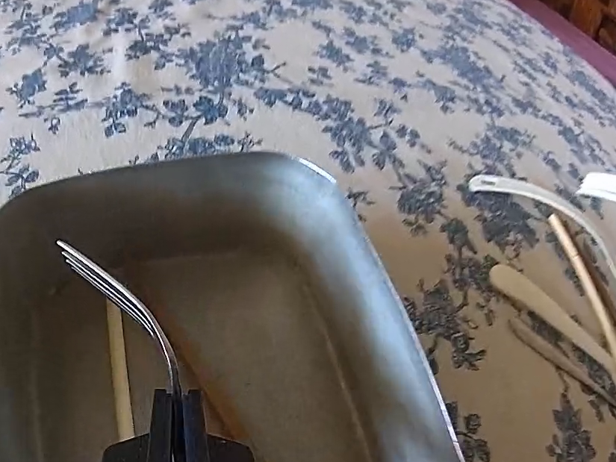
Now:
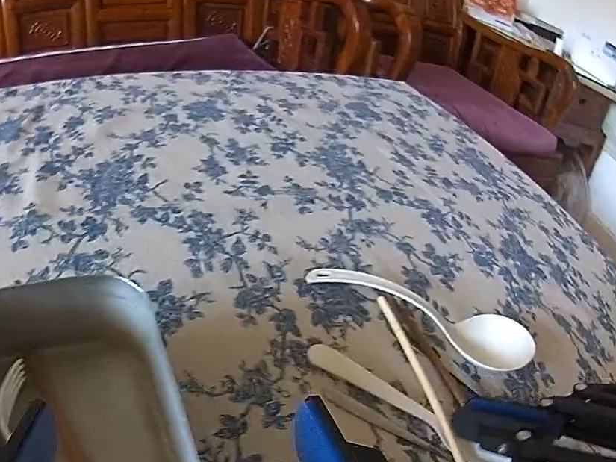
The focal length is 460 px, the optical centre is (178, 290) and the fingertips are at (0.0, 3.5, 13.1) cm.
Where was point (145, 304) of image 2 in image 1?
[326, 189]
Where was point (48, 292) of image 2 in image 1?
[178, 175]
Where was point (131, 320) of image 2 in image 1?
[301, 213]
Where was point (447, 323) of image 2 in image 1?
[609, 254]
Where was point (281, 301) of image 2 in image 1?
[447, 209]
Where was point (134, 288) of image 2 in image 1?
[307, 168]
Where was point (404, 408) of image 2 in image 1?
[586, 348]
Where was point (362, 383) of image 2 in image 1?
[546, 315]
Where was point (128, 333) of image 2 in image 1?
[294, 232]
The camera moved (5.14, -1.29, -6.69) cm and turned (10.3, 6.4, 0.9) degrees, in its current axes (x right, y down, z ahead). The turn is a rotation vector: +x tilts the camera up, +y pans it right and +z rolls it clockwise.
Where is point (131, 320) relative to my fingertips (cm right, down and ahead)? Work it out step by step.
Match in image 1: (301, 213)
Lens distortion: small
Corrected for the turn = (301, 213) rotated by (-10.3, -6.4, -0.9) degrees = (245, 296)
Disparity in x = 245 − 131 = 114 px
Pixels from centre = 245 − 178 = 67 px
Depth = (focal length × move right − pixels from centre × move ahead) ÷ disparity = (460 × 5.14 − 67 × (-6.69)) ÷ 114 = (2364.4 − (-448.23)) ÷ 114 = 2812.63 ÷ 114 = 24.7 cm
Right of the camera = (x − centre x) × depth ÷ focal length = (131 − 178) × 24.7 ÷ 460 = -2.5 cm
Down from the camera = (y − centre y) × depth ÷ focal length = (320 − 290) × 24.7 ÷ 460 = 1.6 cm
Offset = (right, down, depth) − fingertips = (-2.5, 1.6, 24.7) − (0.0, 3.5, 13.1) = (-2.5, -1.9, 11.6) cm
Would closing now pinch that exact spot? no
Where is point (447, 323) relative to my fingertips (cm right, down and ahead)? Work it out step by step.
Match in image 1: (609, 254)
Lens distortion: too large to triangulate
Depth by eye ≈ 27.9 cm
Right of the camera ≈ 18.7 cm
Down from the camera ≈ 2.3 cm
Offset = (right, down, depth) − fingertips = (18.7, 2.3, 27.9) − (0.0, 3.5, 13.1) = (18.7, -1.2, 14.8) cm
Would closing now pinch that exact spot? no
